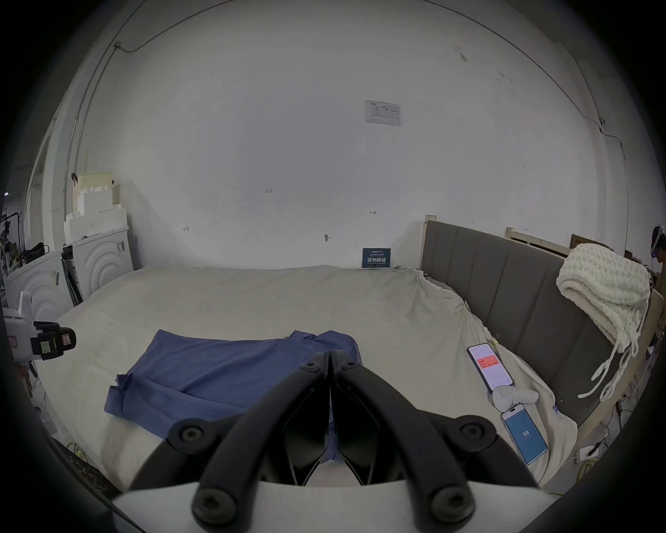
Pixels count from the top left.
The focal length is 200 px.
range to the spot at pixel x=477, y=315 (inches)	22
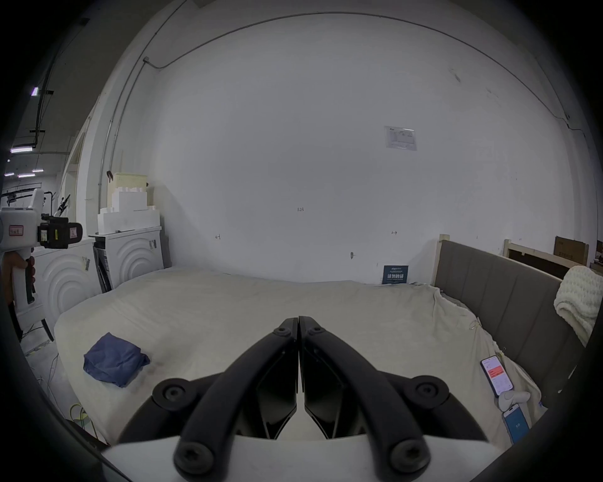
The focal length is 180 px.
range to the spot at pixel x=399, y=218 (inches)	40
